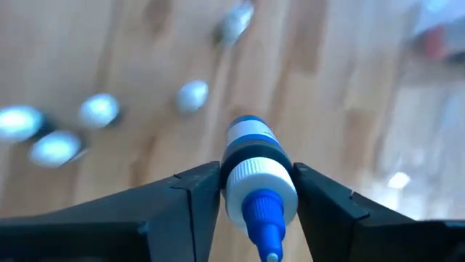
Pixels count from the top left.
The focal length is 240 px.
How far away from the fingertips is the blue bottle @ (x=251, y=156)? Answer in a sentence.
Distance from the claw tips to the blue bottle @ (x=251, y=156) is estimated at 17 millimetres.
